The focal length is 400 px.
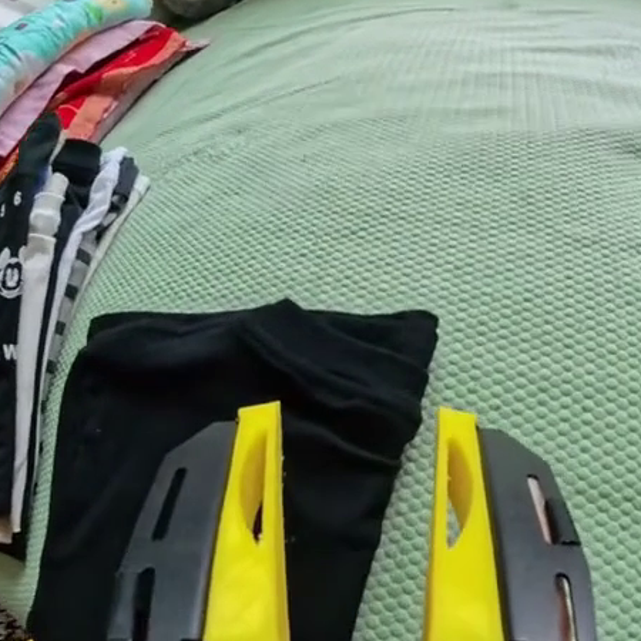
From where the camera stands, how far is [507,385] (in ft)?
0.59

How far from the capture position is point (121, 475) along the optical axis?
219 millimetres

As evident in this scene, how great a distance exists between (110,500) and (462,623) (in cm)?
23.1

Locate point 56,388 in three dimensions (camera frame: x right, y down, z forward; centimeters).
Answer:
(-22.4, 4.4, 29.7)

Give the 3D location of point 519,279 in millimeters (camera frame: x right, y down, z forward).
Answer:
(111, -27, 211)

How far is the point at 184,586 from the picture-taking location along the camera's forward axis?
61 millimetres

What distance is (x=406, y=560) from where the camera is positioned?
14.9 cm

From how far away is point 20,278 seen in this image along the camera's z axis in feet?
0.87

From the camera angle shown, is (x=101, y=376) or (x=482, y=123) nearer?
(x=101, y=376)

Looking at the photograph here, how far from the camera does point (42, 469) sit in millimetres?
264

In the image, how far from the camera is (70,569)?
199 millimetres

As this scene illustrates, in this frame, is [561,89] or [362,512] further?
[561,89]

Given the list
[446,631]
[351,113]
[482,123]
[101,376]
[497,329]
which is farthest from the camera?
[351,113]

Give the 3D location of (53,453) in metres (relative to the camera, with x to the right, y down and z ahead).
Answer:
(-0.213, 0.090, 0.266)

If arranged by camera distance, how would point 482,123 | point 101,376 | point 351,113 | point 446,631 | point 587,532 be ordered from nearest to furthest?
1. point 446,631
2. point 587,532
3. point 101,376
4. point 482,123
5. point 351,113

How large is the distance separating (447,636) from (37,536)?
32.4 cm

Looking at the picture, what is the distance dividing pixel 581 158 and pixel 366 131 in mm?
174

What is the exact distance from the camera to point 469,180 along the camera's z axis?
268mm

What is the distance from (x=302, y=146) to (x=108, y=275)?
7.94 inches

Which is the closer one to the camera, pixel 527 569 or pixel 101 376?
pixel 527 569

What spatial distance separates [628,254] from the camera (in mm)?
198

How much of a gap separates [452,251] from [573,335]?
3.44 inches

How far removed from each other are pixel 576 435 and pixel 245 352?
0.571ft
